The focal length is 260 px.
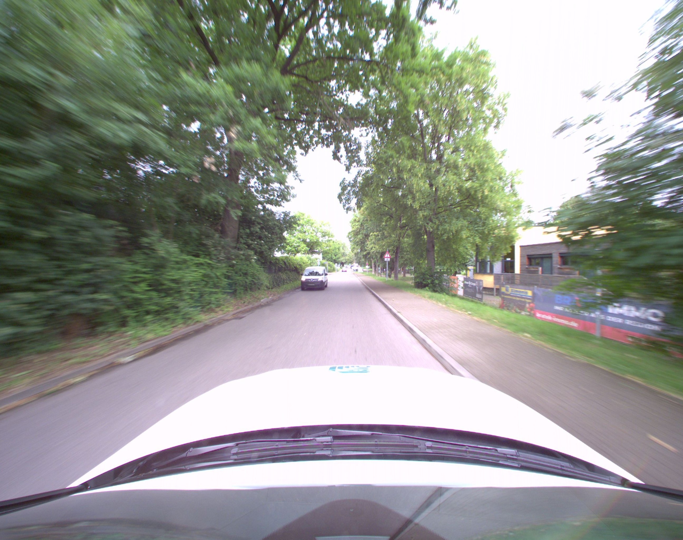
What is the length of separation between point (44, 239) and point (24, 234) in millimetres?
292

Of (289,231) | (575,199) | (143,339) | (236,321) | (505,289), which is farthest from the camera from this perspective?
(505,289)

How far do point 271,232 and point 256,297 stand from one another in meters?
3.49

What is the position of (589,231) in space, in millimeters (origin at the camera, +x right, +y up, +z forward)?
(4669, 706, 4903)

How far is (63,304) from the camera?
14.7ft

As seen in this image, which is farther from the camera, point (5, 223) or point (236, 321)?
point (236, 321)

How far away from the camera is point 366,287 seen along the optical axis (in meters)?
21.0

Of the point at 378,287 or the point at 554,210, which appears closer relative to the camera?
the point at 554,210

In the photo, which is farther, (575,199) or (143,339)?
(143,339)

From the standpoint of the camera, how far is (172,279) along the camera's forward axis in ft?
22.0

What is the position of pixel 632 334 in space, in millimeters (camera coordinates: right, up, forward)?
(5744, -1307, 5124)

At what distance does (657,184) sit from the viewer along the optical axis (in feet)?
11.6

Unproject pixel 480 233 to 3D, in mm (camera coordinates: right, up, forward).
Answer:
(7529, 1943, 14373)

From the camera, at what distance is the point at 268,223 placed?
503 inches

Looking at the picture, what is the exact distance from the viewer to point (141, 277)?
590 cm

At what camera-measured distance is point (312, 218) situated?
54965mm

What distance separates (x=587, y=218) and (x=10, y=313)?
29.5 feet

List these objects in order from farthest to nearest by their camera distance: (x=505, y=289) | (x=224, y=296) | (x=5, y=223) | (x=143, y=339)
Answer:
(x=505, y=289), (x=224, y=296), (x=143, y=339), (x=5, y=223)

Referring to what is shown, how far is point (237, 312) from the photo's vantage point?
9155 millimetres

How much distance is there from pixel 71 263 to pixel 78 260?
0.17 m

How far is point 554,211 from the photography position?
14.5ft

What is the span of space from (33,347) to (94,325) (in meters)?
1.12

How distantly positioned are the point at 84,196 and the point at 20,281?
1.43 m
